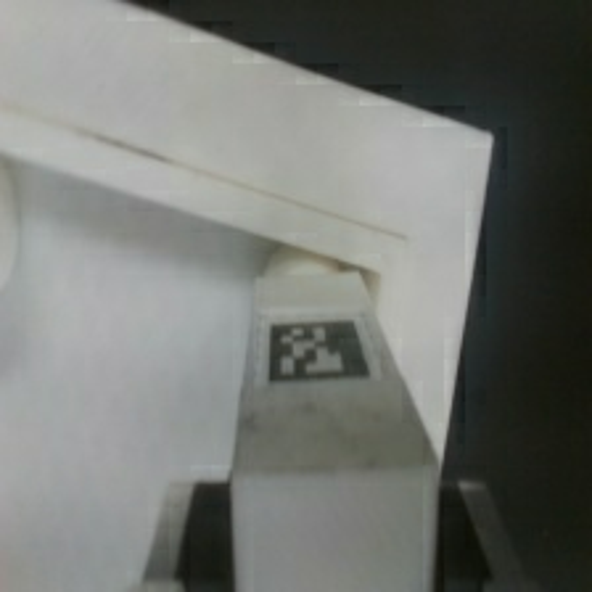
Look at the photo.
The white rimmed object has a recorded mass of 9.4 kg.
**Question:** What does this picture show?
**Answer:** A pale gripper finger with a black-and-white square marker reaches into the corner of a white surface with a raised border, against a dark background.

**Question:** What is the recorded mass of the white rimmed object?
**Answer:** 9.4 kg

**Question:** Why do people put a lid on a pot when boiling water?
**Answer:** A lid traps heat, so the water boils sooner.

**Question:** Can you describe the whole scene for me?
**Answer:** A whitish gripper part carrying a square black-and-white marker points up from the bottom toward the inner corner of a white, rimmed surface. A small cream-coloured rounded thing is partly hidden at its tip, and another pale rounded shape is cut off at the left edge. The background on the right is very dark.

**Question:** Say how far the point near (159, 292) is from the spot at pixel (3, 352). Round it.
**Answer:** 2 inches

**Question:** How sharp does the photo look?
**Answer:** Rather blurry and low-resolution

